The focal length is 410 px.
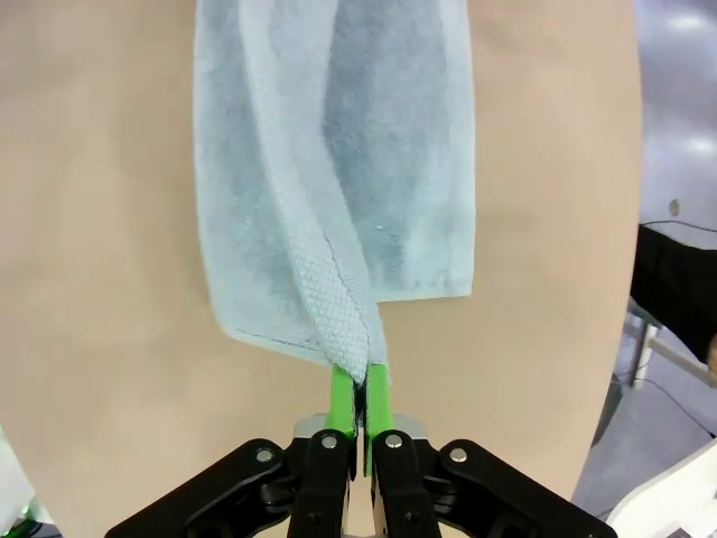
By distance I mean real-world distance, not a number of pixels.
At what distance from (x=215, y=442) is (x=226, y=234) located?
164 millimetres

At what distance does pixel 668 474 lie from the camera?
0.477m

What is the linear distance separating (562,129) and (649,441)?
236.1 cm

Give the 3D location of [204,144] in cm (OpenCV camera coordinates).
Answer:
(-9.6, -8.1, 22.7)

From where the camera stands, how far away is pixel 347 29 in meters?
0.224

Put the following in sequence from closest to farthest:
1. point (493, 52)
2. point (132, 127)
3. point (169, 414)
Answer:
1. point (132, 127)
2. point (493, 52)
3. point (169, 414)

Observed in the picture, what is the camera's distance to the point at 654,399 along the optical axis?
5.471 ft

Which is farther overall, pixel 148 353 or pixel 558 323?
pixel 558 323

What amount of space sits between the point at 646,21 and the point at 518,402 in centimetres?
178.0

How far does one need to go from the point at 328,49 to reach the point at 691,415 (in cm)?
251.0

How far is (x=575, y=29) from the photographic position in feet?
0.820

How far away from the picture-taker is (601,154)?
0.282 m

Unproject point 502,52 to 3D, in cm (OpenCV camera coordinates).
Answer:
(10.0, -16.0, 24.6)

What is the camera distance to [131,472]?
28.2 cm

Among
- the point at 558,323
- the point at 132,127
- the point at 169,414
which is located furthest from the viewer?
the point at 558,323

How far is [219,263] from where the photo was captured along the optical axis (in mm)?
248

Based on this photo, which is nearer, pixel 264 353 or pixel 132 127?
pixel 132 127

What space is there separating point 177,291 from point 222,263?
0.125 ft

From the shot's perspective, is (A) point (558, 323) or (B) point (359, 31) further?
(A) point (558, 323)

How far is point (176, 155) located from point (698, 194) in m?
2.096

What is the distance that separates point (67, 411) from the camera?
0.256 metres

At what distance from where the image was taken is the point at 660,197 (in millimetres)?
1361

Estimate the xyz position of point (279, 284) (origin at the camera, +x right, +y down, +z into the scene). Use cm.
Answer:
(-5.0, 0.4, 24.6)
